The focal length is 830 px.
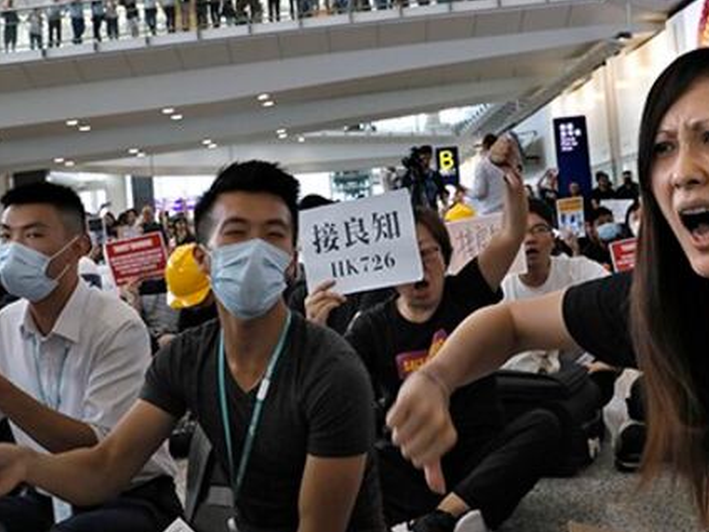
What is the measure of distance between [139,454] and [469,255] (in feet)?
8.95

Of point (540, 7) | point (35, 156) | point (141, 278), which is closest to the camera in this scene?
point (141, 278)

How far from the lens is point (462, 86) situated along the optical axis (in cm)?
2252

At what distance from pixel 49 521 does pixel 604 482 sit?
89.2 inches

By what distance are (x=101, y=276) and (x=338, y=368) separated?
5.31 m

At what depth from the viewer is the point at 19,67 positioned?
18658 millimetres

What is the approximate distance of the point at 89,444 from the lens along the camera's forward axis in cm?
256

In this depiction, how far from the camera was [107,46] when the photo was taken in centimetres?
1849

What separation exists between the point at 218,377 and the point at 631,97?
1917 cm

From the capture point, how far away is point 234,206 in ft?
7.55

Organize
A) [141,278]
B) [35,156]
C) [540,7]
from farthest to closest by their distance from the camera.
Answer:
[35,156] > [540,7] > [141,278]

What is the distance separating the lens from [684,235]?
126 cm

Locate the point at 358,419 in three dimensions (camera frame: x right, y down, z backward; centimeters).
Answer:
(1, 37, -201)

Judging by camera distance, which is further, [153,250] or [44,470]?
[153,250]

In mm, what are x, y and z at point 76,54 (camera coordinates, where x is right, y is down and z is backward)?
(-5928, -4516, -18437)

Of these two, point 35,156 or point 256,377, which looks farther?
point 35,156

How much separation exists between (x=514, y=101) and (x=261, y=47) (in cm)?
949

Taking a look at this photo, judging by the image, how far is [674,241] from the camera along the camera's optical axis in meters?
1.38

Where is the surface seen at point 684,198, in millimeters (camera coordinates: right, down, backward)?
(500, -103, -1232)

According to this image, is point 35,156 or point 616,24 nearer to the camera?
point 616,24

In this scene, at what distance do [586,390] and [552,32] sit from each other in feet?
53.5

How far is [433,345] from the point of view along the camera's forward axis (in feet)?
10.7

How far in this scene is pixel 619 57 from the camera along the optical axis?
20150 mm
